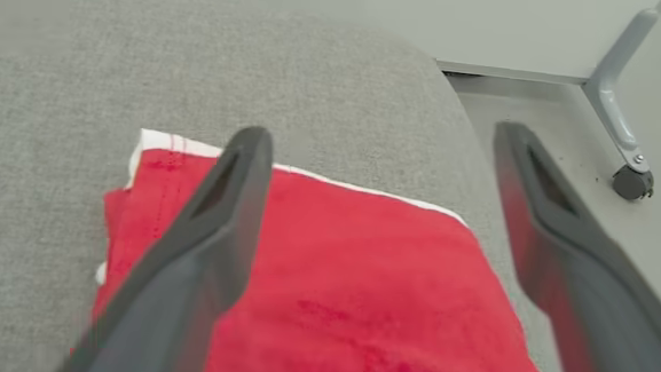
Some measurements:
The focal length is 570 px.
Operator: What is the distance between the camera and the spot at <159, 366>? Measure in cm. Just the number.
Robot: 7.0
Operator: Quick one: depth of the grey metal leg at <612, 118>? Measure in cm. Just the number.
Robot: 91.3
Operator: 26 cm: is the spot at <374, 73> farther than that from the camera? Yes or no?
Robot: yes
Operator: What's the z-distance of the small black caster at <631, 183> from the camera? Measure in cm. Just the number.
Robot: 87.9
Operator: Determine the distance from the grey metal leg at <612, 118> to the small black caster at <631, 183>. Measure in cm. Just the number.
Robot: 11.4
